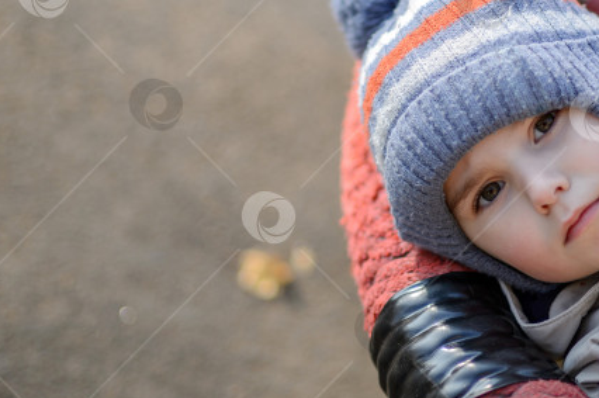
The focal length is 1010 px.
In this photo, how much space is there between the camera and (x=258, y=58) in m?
3.21

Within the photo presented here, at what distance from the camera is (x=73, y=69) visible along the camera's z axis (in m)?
3.07

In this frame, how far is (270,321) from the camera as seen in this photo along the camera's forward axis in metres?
2.75

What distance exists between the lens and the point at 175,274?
279cm

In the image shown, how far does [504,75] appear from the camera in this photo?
1.65m

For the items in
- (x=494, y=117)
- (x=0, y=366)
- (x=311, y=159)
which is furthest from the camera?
(x=311, y=159)

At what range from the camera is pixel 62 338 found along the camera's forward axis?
2630 mm

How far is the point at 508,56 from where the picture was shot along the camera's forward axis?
167cm

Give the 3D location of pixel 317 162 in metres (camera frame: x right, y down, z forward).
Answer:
(0.05, -0.11, 3.03)

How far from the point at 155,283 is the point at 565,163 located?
143 centimetres

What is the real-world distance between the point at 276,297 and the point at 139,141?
638 millimetres

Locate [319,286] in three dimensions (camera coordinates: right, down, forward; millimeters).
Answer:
(58, 241, 2824)

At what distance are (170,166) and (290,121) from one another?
0.40 m

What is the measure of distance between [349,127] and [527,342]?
618 millimetres

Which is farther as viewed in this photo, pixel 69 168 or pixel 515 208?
pixel 69 168

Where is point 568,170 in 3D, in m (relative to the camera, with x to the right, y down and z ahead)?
(0.44, -0.05, 1.64)

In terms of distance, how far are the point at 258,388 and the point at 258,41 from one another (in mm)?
1167

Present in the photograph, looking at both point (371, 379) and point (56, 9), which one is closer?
point (371, 379)

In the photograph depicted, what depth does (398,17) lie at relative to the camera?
72.8 inches

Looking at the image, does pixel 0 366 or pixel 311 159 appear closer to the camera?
pixel 0 366

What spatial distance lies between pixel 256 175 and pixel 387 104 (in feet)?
4.12

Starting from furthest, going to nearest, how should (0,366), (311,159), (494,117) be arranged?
(311,159) → (0,366) → (494,117)

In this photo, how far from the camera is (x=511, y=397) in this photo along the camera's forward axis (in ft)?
5.35
